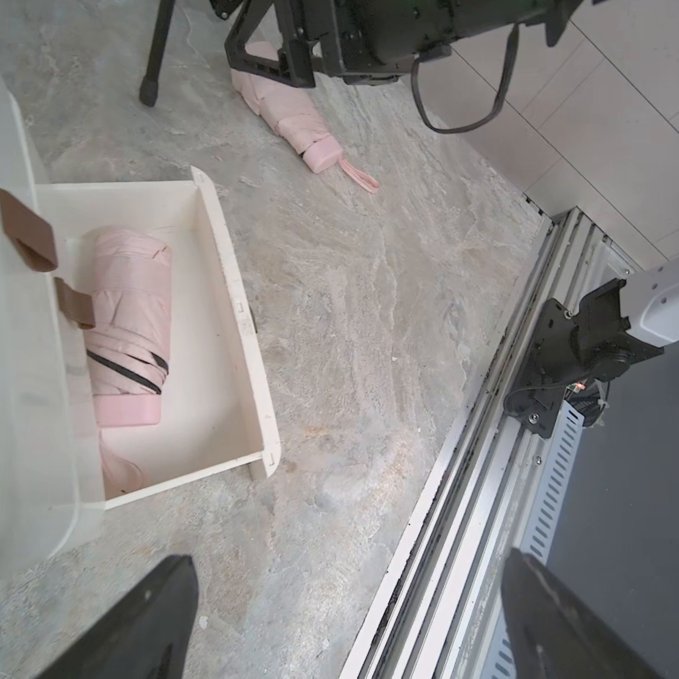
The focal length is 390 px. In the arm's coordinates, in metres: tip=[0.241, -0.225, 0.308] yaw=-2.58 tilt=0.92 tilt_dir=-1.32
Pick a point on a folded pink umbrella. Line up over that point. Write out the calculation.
Folded pink umbrella: pixel (130, 315)
Where the gripper would land: (229, 530)
Offset right in the image: about -0.104 m
Offset up in the image: about 0.156 m
Image right, in the arm's axes = (cos(yaw), sin(yaw)) = (cos(-2.58), sin(-2.58)) = (-0.846, -0.533)
Image up, in the arm's axes = (-sin(yaw), cos(yaw)) = (0.533, -0.846)
Move = offset right * image right + offset up * image up = -0.104 * (-0.846, -0.533) + 0.156 * (0.533, -0.846) = (0.171, -0.077) m
New position = tip + move = (0.241, -0.225) + (0.171, -0.077) = (0.412, -0.302) m
Distance to move = sqrt(0.171^2 + (-0.077)^2) = 0.188 m
Already lined up (within 0.02 m)? 0.188 >= 0.02, so no
